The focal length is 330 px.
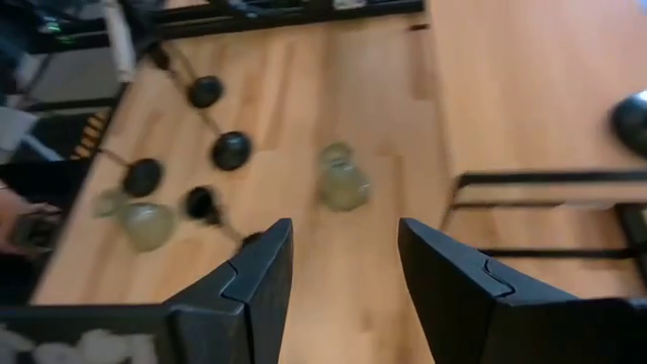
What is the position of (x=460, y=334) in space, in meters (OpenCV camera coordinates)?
(0.030, 0.034, 0.071)

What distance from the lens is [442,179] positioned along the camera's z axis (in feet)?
1.389

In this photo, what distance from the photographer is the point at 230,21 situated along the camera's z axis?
2.088 feet

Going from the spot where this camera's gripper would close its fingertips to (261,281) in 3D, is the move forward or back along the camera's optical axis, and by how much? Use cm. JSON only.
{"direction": "back", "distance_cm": 4.4}

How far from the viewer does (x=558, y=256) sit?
0.356 meters

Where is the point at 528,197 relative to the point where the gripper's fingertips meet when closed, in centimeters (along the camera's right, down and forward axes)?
(14.6, -0.5, 13.8)

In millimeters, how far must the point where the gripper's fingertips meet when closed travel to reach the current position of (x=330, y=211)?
318

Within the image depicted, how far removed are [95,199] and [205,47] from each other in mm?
343

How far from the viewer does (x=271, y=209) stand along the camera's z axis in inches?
17.42

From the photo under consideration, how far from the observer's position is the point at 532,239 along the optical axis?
0.369 metres

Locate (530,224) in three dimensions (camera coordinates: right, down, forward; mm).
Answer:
(241, 52, 377)

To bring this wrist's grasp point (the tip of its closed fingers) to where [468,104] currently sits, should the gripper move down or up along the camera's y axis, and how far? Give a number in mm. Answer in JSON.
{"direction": "up", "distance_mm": 86}

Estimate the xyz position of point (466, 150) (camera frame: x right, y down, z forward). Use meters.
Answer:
(0.121, -0.025, 0.274)

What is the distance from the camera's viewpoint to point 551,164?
10.07 inches

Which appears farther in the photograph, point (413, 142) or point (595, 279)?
point (413, 142)

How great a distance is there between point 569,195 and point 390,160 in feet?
0.753

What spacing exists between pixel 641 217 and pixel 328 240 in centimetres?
34.4

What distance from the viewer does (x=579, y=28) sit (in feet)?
1.034

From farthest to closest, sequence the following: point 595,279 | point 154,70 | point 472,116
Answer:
point 154,70 > point 595,279 > point 472,116

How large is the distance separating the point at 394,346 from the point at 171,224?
12.78 inches

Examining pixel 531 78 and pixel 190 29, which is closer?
pixel 531 78

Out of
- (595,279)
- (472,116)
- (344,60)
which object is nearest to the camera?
(472,116)

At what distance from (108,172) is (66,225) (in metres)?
0.097

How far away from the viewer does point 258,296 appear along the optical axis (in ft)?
0.206

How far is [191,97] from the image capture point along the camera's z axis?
22.19 inches

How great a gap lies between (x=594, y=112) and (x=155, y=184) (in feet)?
1.731

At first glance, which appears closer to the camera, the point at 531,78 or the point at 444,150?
the point at 531,78
